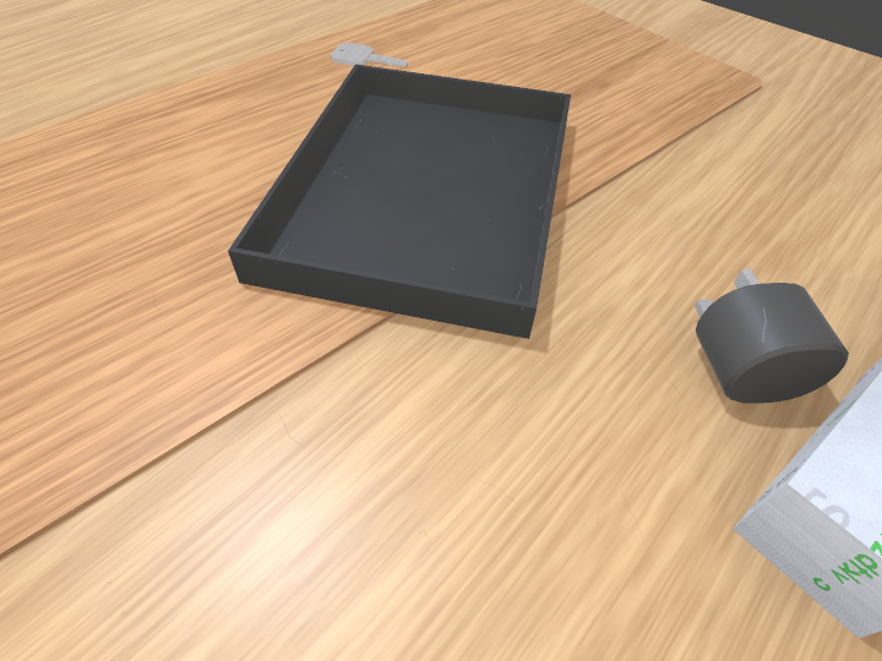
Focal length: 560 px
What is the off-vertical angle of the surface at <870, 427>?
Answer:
90°
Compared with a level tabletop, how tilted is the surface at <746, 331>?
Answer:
45°
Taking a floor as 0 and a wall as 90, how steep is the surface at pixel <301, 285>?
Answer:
90°
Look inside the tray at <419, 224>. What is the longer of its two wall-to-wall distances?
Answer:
17.5 centimetres
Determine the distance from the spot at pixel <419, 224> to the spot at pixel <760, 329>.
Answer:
16.4 centimetres
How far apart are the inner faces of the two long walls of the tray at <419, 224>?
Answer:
13.3 centimetres
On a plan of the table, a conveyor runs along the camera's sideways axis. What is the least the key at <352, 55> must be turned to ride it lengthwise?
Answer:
19°
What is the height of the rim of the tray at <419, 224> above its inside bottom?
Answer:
1.8 centimetres
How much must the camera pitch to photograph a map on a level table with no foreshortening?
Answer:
39°
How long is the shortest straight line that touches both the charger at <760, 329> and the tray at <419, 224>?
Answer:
6.8 centimetres
